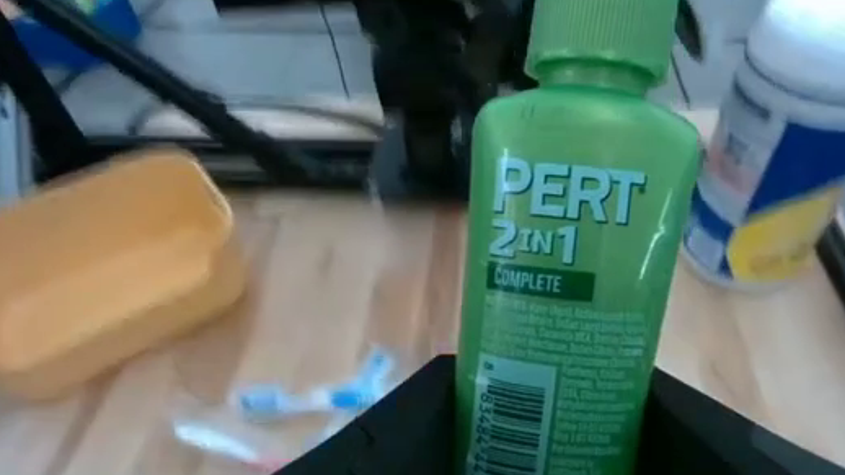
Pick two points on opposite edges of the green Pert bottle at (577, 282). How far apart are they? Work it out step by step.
Actual span ≈ 3.3 cm
Edges: (465, 274), (670, 289)
Span in pixels = √((670 - 465)² + (289 - 274)²) = 206 px
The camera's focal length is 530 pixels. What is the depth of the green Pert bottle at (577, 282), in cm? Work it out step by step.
Distance from the camera = focal length · actual span / span in pixels = 530 · 3.3 / 206 = 8.5 cm
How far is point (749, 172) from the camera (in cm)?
37.7
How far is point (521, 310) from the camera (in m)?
0.08
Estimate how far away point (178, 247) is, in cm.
47.7
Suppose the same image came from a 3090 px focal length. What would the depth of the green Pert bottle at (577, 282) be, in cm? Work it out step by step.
Distance from the camera = focal length · actual span / span in pixels = 3090 · 3.3 / 206 = 49.5 cm
